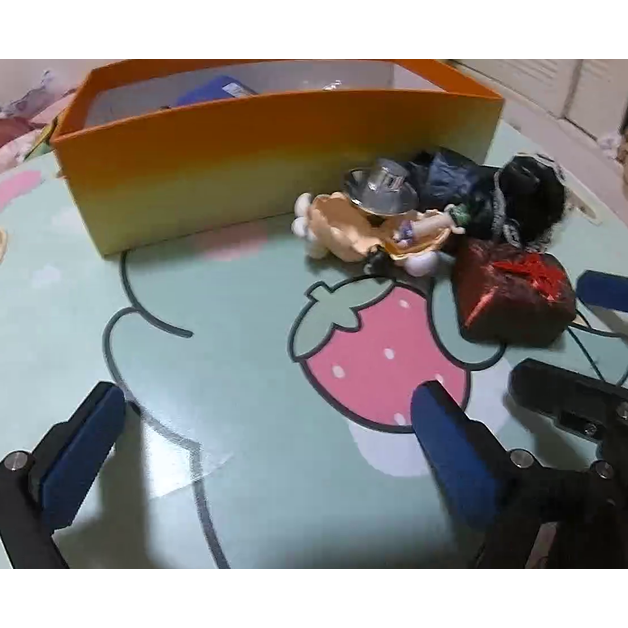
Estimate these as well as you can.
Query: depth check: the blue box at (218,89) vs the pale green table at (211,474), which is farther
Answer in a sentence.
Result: It's the blue box.
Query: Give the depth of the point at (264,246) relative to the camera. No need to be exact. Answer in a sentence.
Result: It's about 16 cm away.
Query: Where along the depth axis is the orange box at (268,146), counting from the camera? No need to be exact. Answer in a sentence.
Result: It's 13 cm away.
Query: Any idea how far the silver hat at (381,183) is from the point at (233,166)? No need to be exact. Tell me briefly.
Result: 6 cm
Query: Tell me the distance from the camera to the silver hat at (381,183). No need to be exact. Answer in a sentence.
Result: The silver hat at (381,183) sits about 14 cm away.
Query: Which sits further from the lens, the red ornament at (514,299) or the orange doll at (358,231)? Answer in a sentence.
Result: The orange doll is further away.
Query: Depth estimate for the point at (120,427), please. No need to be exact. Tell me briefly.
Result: Roughly 10 cm.
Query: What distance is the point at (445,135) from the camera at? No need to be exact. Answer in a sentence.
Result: That's 16 cm.
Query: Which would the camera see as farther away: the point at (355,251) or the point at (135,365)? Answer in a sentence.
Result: It would be the point at (355,251).
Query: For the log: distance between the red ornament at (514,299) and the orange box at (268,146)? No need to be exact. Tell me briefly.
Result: Close to 12 cm.
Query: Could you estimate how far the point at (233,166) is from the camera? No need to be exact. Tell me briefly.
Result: 13 cm from the camera.
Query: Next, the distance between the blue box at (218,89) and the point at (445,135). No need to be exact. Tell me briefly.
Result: Somewhere around 14 cm.
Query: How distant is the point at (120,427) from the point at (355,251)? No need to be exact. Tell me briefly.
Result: Approximately 11 cm.
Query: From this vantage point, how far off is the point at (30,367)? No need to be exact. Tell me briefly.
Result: Close to 11 cm.
